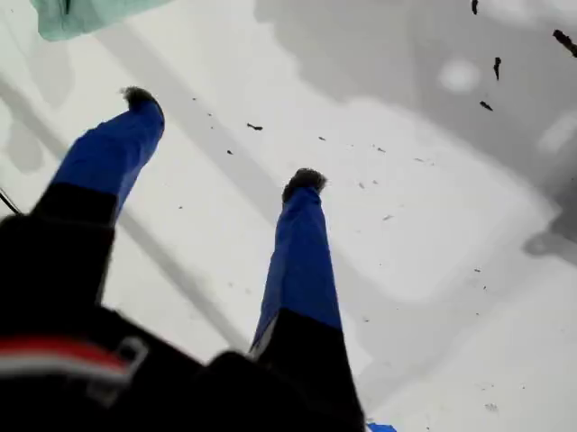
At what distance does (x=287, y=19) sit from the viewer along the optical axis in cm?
20.0

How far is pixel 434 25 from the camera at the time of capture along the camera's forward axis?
0.580 ft

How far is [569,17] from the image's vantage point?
155mm

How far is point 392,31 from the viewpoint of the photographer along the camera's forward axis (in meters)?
0.185

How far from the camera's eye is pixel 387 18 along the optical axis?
183mm

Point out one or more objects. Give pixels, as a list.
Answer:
- tshirt (86, 13)
